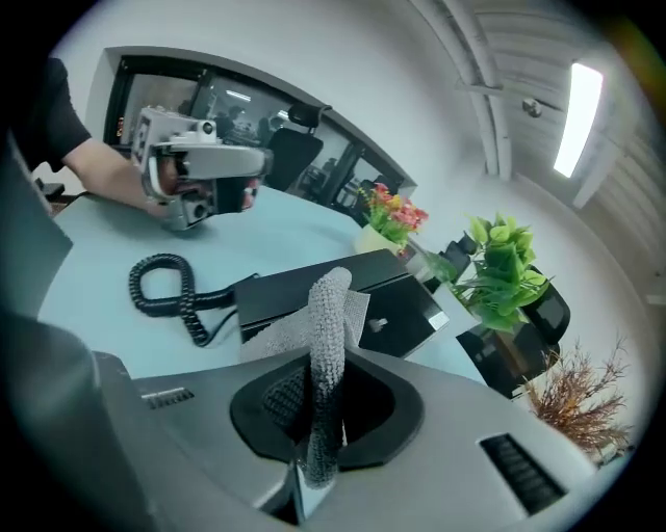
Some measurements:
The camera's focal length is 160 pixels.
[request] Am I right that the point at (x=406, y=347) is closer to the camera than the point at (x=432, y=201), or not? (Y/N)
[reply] Y
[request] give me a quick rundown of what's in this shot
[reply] A fisheye view of an office desk with a dark box, a coiled black cord, potted flowers and green leaves, plus someone's arm by a grey mechanical device at left and a grey textured finger-like piece up front.
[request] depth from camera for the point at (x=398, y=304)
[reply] about 6.5 inches
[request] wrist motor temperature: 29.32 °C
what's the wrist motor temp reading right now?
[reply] 29.32 °C
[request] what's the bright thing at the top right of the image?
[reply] It's a long white ceiling light.
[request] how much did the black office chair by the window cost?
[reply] Can't tell the chair's price from a photo.
